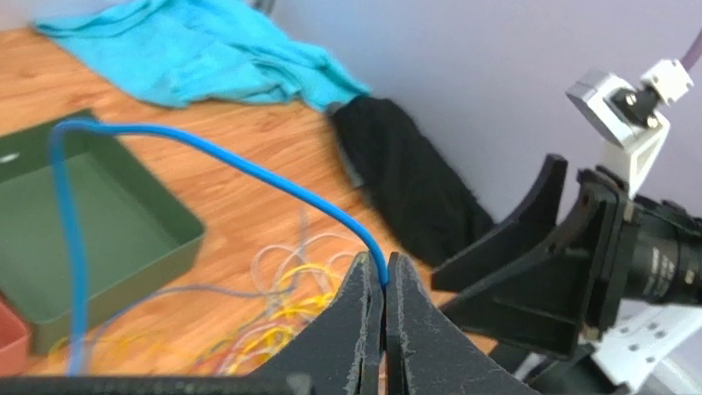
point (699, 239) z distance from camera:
34.2 cm
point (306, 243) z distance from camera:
72.6 cm
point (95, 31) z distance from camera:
83.9 cm
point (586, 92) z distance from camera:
33.0 cm
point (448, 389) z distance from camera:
7.3 cm
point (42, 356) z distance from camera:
53.1 cm
